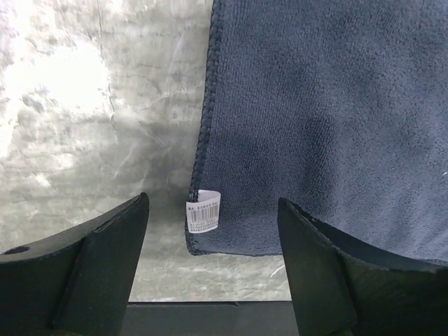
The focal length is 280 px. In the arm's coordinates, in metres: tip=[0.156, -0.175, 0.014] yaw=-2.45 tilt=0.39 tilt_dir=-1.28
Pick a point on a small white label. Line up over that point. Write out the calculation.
Small white label: at (203, 213)
Going straight down, the gripper lands at: (211, 197)
Error right in the image ≈ -0.005 m
Error up in the image ≈ -0.010 m
Image right, in the arm's axes = (cos(yaw), sin(yaw)) = (cos(-2.45), sin(-2.45)) = (-0.770, -0.638)
Image up, in the arm's axes = (-sin(yaw), cos(yaw)) = (0.638, -0.770)
Move = error right × image right + error up × image up = -0.005 × (-0.770, -0.638) + (-0.010) × (0.638, -0.770) = (-0.003, 0.011) m
Target = tip + move = (0.156, -0.175) + (-0.003, 0.011) = (0.153, -0.164) m
Distance to move = √((-0.003)² + 0.011²) = 0.011 m
Lined up to begin with (within 0.02 m)? 0.011 < 0.02, so yes
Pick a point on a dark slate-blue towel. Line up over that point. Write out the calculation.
Dark slate-blue towel: at (325, 111)
Going straight down, the gripper lands at: (211, 197)
Error right in the image ≈ 0.055 m
Error up in the image ≈ 0.049 m
Image right, in the arm's axes = (cos(yaw), sin(yaw)) = (cos(-2.45), sin(-2.45)) = (-0.770, -0.638)
Image up, in the arm's axes = (-sin(yaw), cos(yaw)) = (0.638, -0.770)
Move = error right × image right + error up × image up = 0.055 × (-0.770, -0.638) + 0.049 × (0.638, -0.770) = (-0.011, -0.073) m
Target = tip + move = (0.156, -0.175) + (-0.011, -0.073) = (0.145, -0.248) m
Distance to move = √((-0.011)² + (-0.073)²) = 0.074 m
Lined up to begin with (within 0.02 m)? 0.074 ≥ 0.02, so no
